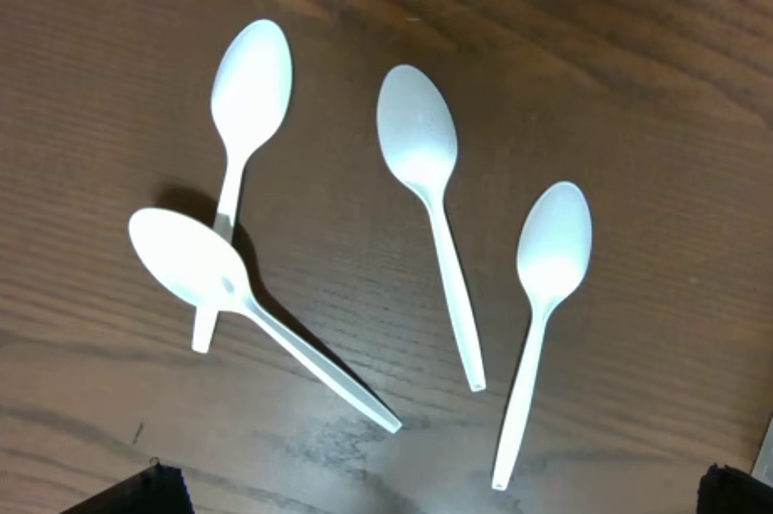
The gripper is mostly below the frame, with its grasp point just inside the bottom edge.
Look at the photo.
(1) How far left or right of the fingertips is the white spoon @ (417, 131)? No need to be exact.
Solution: 9 mm to the left.
(2) how far do the fingers have to go forward to get to the white spoon @ (417, 131)
Options: 310 mm | 135 mm | 205 mm
Solution: 205 mm
